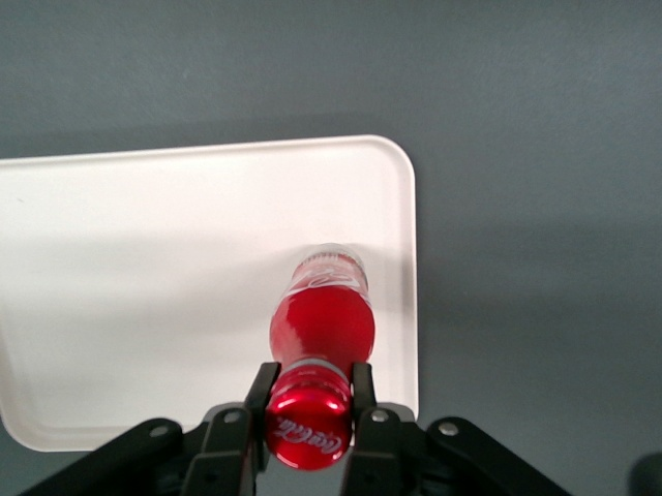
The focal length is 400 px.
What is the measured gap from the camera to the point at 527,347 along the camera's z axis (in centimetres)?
33.7

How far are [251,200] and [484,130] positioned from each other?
0.19m

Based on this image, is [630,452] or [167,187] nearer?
[167,187]

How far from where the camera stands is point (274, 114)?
12.01 inches

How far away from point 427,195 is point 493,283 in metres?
0.09

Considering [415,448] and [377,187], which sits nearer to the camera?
[415,448]

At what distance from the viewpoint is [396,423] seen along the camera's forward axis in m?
0.10

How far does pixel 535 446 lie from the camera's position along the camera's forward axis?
14.03 inches

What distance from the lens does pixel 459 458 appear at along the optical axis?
92 mm

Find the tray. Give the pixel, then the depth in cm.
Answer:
[156,258], 33.0 cm

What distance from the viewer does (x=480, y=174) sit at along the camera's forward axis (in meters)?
0.31

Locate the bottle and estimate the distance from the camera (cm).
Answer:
(320, 318), 17.6 cm

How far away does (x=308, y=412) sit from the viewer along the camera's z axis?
0.12 m

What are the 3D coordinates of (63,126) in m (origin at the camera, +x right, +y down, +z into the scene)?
(-0.215, -0.097, 0.312)

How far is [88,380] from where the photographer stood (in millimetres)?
356

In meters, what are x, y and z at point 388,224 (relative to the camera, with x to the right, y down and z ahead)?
(0.042, -0.019, 0.319)

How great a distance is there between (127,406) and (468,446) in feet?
1.18

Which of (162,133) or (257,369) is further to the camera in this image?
(257,369)

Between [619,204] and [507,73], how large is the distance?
0.14 metres
